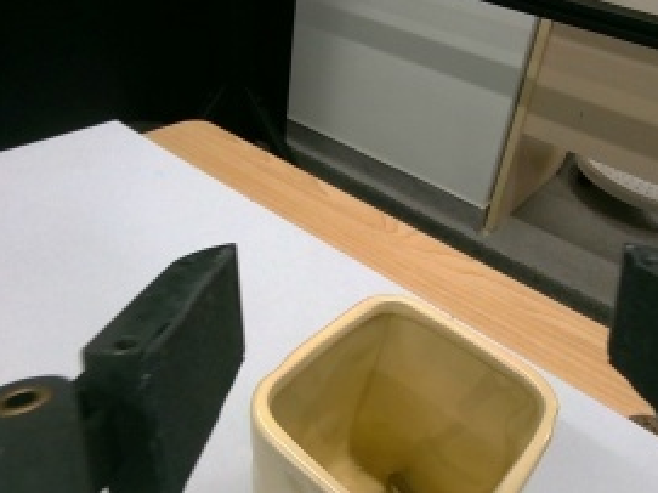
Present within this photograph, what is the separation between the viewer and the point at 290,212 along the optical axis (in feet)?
1.593

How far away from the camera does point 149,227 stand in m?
0.419

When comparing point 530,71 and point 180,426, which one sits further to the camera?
point 530,71

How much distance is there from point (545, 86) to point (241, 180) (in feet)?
3.389

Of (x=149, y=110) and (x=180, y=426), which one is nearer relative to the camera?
(x=180, y=426)

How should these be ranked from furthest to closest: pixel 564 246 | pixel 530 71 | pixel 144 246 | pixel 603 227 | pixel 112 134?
pixel 603 227
pixel 564 246
pixel 530 71
pixel 112 134
pixel 144 246

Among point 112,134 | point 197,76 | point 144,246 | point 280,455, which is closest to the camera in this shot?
point 280,455

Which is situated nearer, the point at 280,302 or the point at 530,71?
the point at 280,302

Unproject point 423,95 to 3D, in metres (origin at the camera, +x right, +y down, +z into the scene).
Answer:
(0.275, -0.433, 1.496)

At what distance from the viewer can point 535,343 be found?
0.368m

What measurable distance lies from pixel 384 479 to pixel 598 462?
0.120 meters

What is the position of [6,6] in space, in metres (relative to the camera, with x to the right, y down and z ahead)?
(-0.564, -0.424, 0.983)

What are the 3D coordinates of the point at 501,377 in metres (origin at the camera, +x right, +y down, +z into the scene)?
(0.063, 0.048, 0.186)

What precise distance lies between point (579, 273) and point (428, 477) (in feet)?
4.528

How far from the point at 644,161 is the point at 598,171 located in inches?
19.89

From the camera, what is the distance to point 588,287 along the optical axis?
1393 mm

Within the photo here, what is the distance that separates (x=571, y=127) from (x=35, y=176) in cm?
120.1

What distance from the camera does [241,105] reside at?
1497 millimetres

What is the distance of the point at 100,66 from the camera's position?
1.175 meters

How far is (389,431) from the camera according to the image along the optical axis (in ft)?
0.797

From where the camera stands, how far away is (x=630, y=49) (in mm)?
1096

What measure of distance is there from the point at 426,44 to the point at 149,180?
1.145 m

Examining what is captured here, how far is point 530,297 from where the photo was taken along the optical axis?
40.8 centimetres
